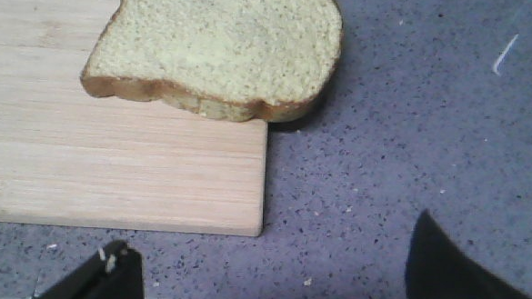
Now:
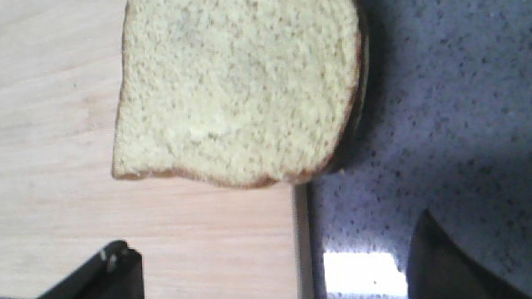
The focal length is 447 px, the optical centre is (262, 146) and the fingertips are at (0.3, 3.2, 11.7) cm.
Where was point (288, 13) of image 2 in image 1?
[291, 5]
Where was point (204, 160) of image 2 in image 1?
[198, 79]
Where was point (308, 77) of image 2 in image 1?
[303, 45]
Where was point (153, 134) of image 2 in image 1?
[144, 51]
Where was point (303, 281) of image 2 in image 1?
[263, 198]
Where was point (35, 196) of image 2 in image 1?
out of view
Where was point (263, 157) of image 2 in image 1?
[258, 87]
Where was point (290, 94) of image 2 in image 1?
[287, 52]
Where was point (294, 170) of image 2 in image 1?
[284, 99]
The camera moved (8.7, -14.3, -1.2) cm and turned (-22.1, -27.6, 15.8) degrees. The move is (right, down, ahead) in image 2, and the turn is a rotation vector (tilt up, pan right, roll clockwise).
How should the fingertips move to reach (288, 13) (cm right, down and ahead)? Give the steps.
Match in image 1: (291, 5)
Lens distortion: small
Without the rotation = (291, 5) rotated by (22.1, 27.6, -15.8) degrees = (482, -315)
Shift in y = -315 - 13 = -328 px
Pixels from centre = -315 - 146 = -461 px
Depth = (focal length * move down - pixels from centre * move ahead) / shift = (447 * (-14.3) - (-461) * (-1.2)) / (-328) = (-6392.1 - 553.2) / (-328) = -6945.3 / (-328) = 21.2 cm
Right of the camera = (x - centre x) * depth / focal length = (288 - 262) * 21.2 / 447 = 1.2 cm
Down from the camera = (y - centre y) * depth / focal length = (13 - 146) * 21.2 / 447 = -6.3 cm
From the fingertips = (right, down, depth) - fingertips = (1.2, -6.3, 21.2) - (0.3, 3.2, 11.7) = (0.9, -9.5, 9.5) cm
Between the fingers? no
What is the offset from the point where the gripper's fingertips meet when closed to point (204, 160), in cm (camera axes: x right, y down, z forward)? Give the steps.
Match in image 1: (198, 79)
Lens distortion: small
Without the rotation = (198, 79) rotated by (22.1, 27.6, -15.8) degrees = (379, -135)
Shift in y = -135 - 160 = -295 px
Pixels from centre = -135 - 146 = -281 px
Depth = (focal length * move down - pixels from centre * move ahead) / shift = (447 * (-14.3) - (-281) * (-1.2)) / (-295) = (-6392.1 - 337.2) / (-295) = -6729.3 / (-295) = 22.8 cm
Right of the camera = (x - centre x) * depth / focal length = (204 - 262) * 22.8 / 447 = -3.0 cm
Down from the camera = (y - centre y) * depth / focal length = (160 - 146) * 22.8 / 447 = 0.7 cm
From the fingertips = (right, down, depth) - fingertips = (-3.0, 0.7, 22.8) - (0.3, 3.2, 11.7) = (-3.3, -2.5, 11.1) cm
Between the fingers? no
